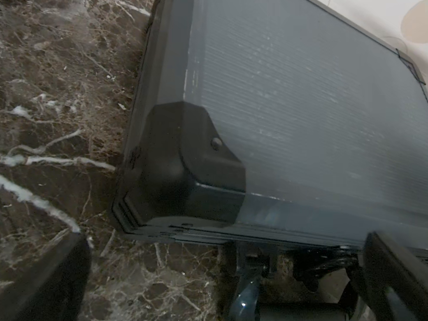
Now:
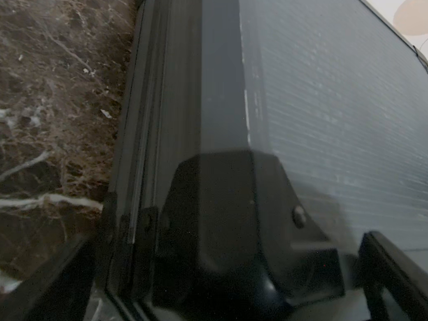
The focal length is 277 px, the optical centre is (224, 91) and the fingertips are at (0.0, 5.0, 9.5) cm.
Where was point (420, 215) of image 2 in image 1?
[355, 174]
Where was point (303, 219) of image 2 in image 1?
[218, 145]
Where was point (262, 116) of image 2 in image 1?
[197, 85]
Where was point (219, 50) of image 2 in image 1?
[178, 46]
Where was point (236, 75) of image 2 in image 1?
[183, 61]
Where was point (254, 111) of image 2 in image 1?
[191, 81]
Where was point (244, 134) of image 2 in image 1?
[181, 93]
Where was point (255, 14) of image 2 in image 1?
[205, 25]
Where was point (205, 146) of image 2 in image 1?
[159, 101]
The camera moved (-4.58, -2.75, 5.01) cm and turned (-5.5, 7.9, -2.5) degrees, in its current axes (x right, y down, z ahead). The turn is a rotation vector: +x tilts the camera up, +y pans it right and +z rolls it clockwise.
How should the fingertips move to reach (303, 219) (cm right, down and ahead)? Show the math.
Match in image 1: (218, 145)
Lens distortion: small
Corrected for the turn = (218, 145) rotated by (5.5, -7.9, 2.5) degrees = (178, 117)
Shift in x = 178 - 303 = -125 px
Pixels from centre = 178 - 224 = -46 px
Depth = (focal length · move right - pixels from centre · move ahead) / shift = (277 · (-4.58) - (-46) · 5.01) / (-125) = (-1268.66 - (-230.46)) / (-125) = -1038.2 / (-125) = 8.3 cm
Right of the camera ≈ 2.4 cm
Down from the camera ≈ 3.6 cm
From the fingertips = (right, down, depth) - fingertips = (2.4, 3.6, 8.3) - (0.0, 5.0, 9.5) = (2.4, -1.4, -1.2) cm
Between the fingers? no
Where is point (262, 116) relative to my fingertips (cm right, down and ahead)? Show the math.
Match in image 1: (197, 85)
Lens distortion: small
Corrected for the turn = (197, 85) rotated by (5.5, -7.9, 2.5) degrees = (158, 56)
Shift in x = 158 - 262 = -104 px
Pixels from centre = 158 - 224 = -66 px
Depth = (focal length · move right - pixels from centre · move ahead) / shift = (277 · (-4.58) - (-66) · 5.01) / (-104) = (-1268.66 - (-330.66)) / (-104) = -938 / (-104) = 9.0 cm
Right of the camera = (x - centre x) · depth / focal length = (262 - 224) · 9.0 / 277 = 1.2 cm
Down from the camera = (y - centre y) · depth / focal length = (116 - 91) · 9.0 / 277 = 0.8 cm
From the fingertips = (right, down, depth) - fingertips = (1.2, 0.8, 9.0) - (0.0, 5.0, 9.5) = (1.2, -4.2, -0.5) cm
Between the fingers? no
